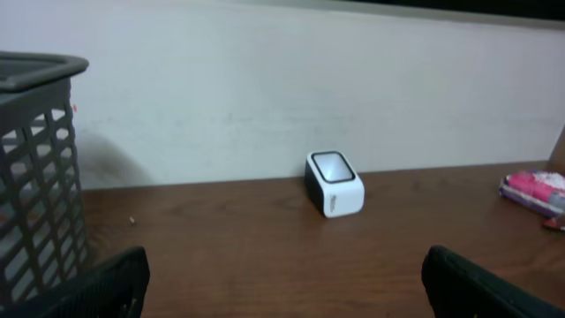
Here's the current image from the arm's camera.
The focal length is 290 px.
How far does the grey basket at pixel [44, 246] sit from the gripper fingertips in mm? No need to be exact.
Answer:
Estimated at 285 mm.
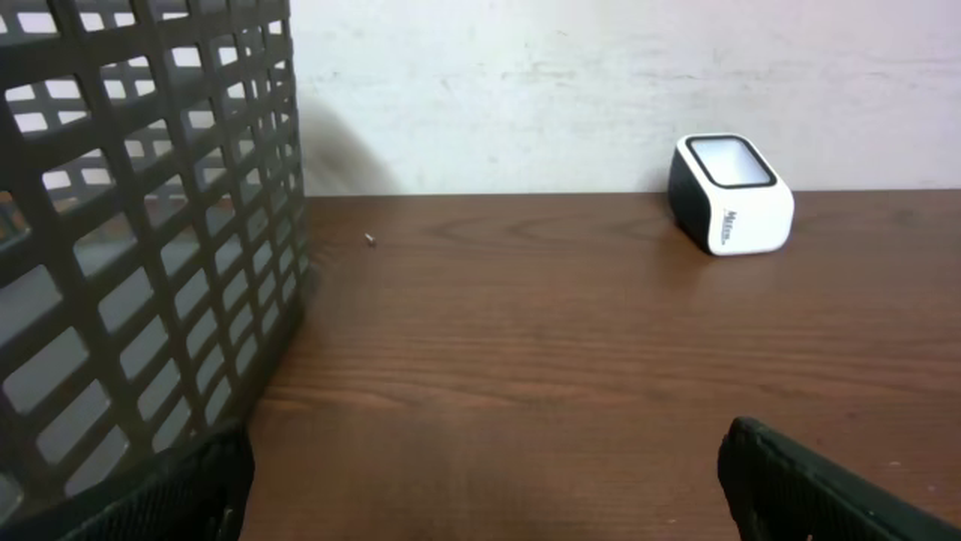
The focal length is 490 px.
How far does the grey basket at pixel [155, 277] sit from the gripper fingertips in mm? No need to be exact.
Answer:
Estimated at 156 mm.
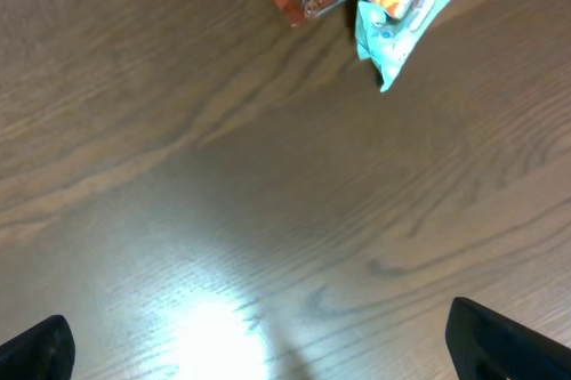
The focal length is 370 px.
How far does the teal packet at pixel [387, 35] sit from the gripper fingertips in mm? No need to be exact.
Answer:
Estimated at 295 mm.
